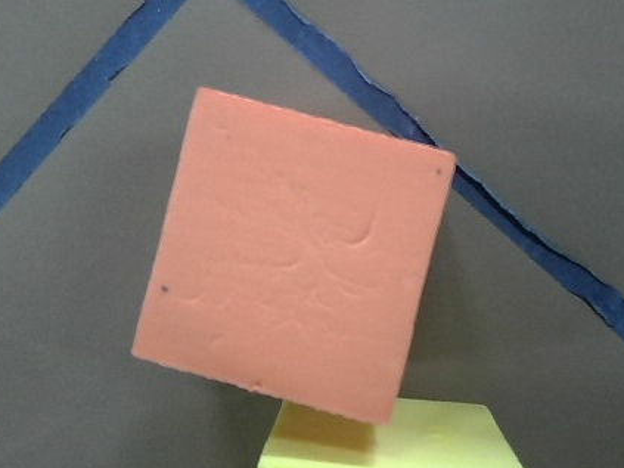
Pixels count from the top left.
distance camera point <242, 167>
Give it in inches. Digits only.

6.0

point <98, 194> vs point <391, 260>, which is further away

point <98, 194>

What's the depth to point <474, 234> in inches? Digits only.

8.1

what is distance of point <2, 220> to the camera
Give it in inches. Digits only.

8.6

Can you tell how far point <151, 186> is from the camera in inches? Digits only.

8.5

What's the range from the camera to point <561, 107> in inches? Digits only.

8.0

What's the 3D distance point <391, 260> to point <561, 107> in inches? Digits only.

3.6

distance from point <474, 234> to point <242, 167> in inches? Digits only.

3.4

